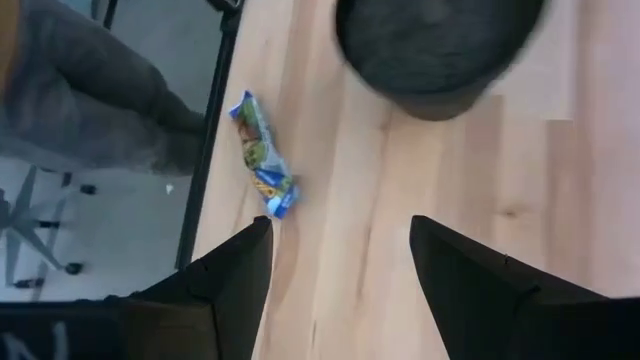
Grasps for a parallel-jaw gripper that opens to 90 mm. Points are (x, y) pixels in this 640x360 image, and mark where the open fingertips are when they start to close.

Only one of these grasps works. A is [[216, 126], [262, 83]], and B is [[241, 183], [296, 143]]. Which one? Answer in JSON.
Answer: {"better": "B", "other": "slips"}

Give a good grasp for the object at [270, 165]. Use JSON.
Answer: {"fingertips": [[245, 169], [285, 140]]}

